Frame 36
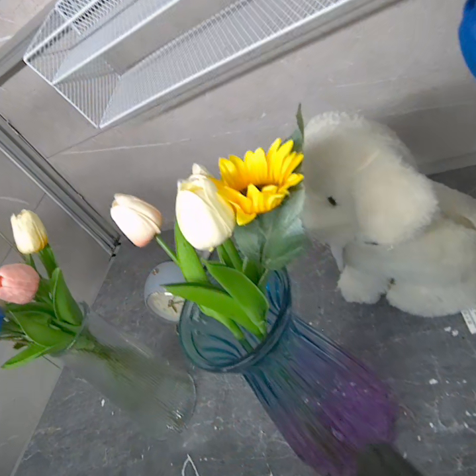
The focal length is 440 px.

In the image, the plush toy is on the right.
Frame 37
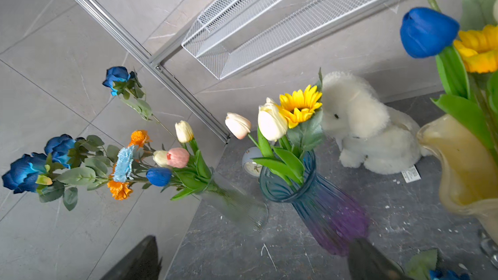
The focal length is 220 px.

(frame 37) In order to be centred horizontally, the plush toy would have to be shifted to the left.
